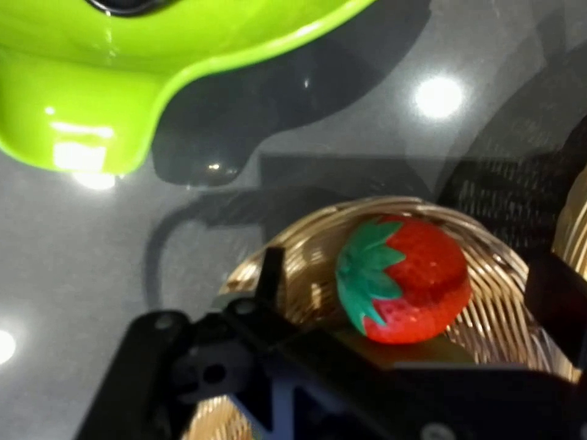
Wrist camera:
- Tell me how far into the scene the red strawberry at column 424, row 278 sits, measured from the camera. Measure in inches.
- 5.5 inches
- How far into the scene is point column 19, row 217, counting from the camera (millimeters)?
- 190 millimeters
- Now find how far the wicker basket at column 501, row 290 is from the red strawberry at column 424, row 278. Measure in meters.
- 0.057 meters
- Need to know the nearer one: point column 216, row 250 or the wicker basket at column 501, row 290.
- the wicker basket at column 501, row 290
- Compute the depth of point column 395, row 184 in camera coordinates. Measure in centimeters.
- 21.4 centimeters
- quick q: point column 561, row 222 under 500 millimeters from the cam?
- yes
